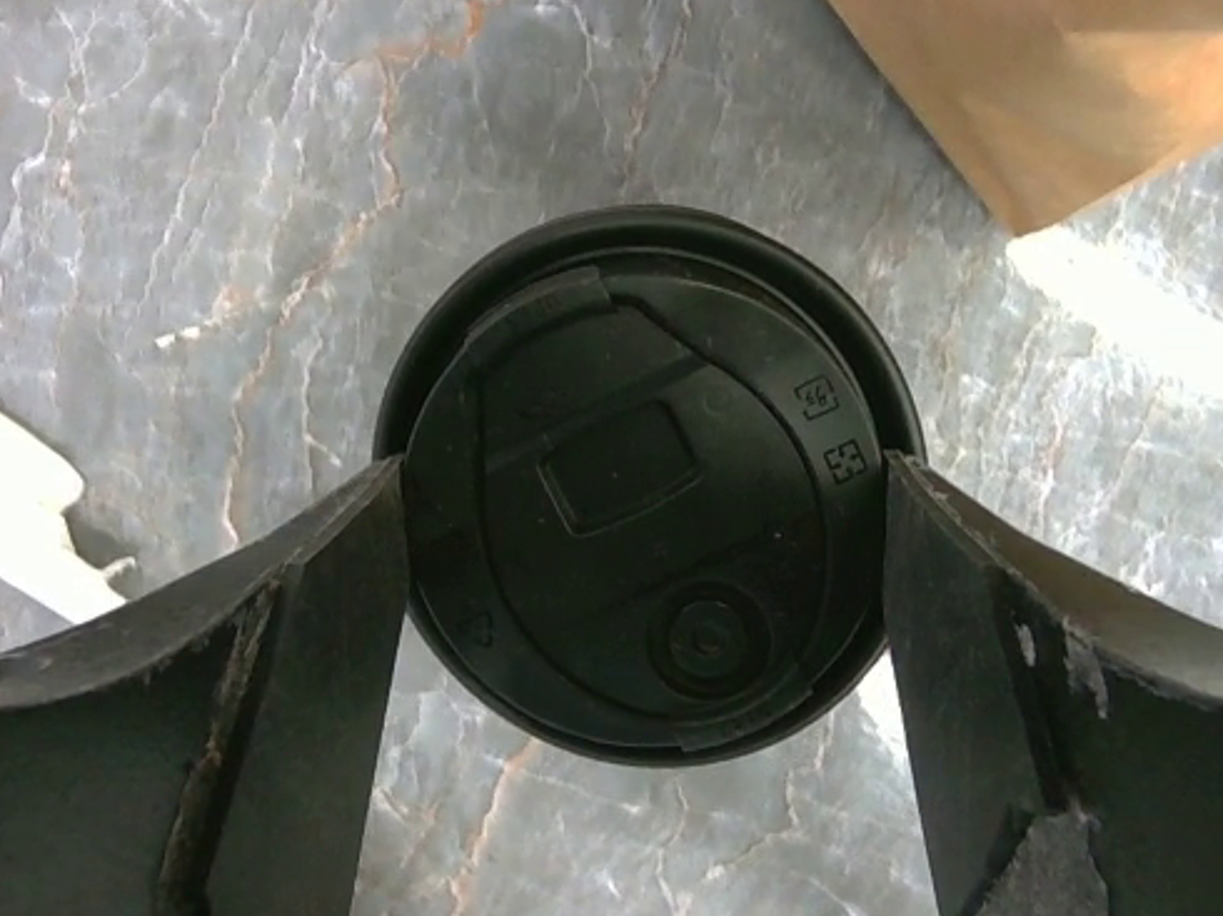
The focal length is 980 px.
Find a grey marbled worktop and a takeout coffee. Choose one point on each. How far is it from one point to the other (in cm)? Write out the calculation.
Grey marbled worktop: pixel (220, 133), depth ~ 25.5 cm
Takeout coffee: pixel (640, 585), depth ~ 14.1 cm
Gap across the image ~ 14.5 cm
Depth gap = 25.5 - 14.1 = 11.4 cm
Distance = sqrt(gap across the image**2 + depth gap**2) = sqrt(14.5**2 + 11.4**2) = 18.4 cm
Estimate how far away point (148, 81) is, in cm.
25.7
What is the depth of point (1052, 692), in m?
0.08
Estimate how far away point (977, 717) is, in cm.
9.9
